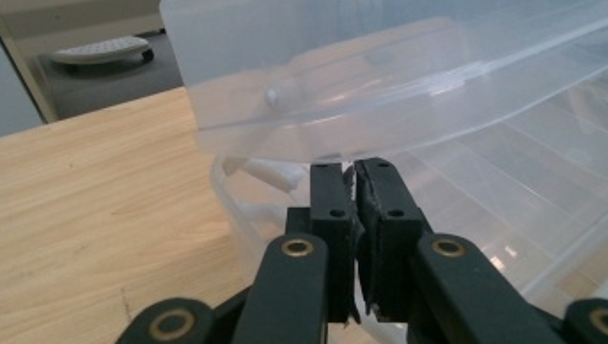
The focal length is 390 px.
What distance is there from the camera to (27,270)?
293mm

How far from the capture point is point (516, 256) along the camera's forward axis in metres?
0.300

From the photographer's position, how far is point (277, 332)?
0.172 ft

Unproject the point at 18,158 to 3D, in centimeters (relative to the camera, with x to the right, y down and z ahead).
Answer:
(-28.9, -1.4, 39.1)

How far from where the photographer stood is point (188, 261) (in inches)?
11.77

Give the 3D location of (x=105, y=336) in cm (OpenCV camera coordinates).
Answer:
(-13.1, 10.8, 25.6)

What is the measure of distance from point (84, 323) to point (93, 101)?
5.025ft

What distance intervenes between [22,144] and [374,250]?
1.484ft

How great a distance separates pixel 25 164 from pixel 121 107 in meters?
0.120

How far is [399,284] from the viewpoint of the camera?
82mm

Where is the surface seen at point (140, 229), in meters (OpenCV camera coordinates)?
(-0.136, 0.048, 0.323)

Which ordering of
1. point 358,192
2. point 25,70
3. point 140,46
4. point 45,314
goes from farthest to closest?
point 140,46
point 25,70
point 45,314
point 358,192

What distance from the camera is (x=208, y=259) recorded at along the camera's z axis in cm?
30.1

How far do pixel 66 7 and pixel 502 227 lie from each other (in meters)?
1.346

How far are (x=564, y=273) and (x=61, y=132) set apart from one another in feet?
1.635

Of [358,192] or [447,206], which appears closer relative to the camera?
[358,192]

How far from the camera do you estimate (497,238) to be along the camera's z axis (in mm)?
312

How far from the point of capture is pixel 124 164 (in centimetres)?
38.5

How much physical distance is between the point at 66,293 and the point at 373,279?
27.7cm

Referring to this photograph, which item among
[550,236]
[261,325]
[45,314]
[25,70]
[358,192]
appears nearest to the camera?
[261,325]

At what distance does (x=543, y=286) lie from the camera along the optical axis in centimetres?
28.0

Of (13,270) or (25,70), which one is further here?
(25,70)

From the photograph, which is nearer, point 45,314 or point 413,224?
point 413,224
